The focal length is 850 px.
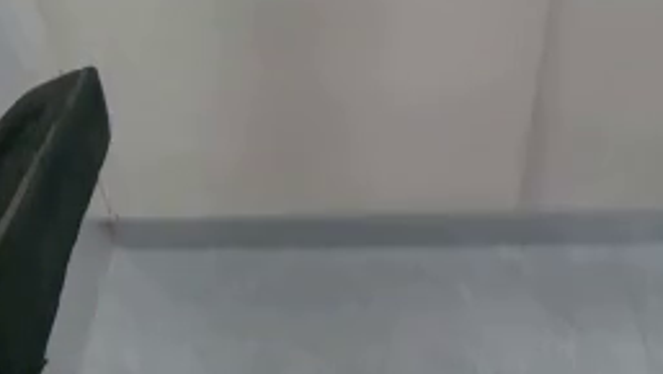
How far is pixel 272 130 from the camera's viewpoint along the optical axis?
743 mm

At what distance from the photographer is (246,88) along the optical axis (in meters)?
0.71

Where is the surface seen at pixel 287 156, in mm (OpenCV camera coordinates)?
(-41, -29, 765)

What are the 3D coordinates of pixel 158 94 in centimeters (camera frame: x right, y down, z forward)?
(-14.6, -7.8, 71.3)

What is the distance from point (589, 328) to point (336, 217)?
0.28 meters

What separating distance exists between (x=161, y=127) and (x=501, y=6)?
30.7 cm

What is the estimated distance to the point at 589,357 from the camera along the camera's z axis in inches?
33.16

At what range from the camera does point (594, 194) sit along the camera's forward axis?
0.81 m

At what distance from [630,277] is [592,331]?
74 mm

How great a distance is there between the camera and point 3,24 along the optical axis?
2.078ft

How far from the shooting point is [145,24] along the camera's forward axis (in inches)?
25.95

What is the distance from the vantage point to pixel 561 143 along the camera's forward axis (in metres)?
0.75

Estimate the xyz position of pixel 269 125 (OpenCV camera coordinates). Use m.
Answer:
(-0.055, -0.055, 0.737)

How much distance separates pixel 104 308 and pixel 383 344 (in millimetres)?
290

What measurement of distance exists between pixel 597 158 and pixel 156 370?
0.47 metres

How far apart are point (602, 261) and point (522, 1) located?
0.36m

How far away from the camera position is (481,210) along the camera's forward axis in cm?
82.6

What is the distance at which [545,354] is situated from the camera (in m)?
0.85
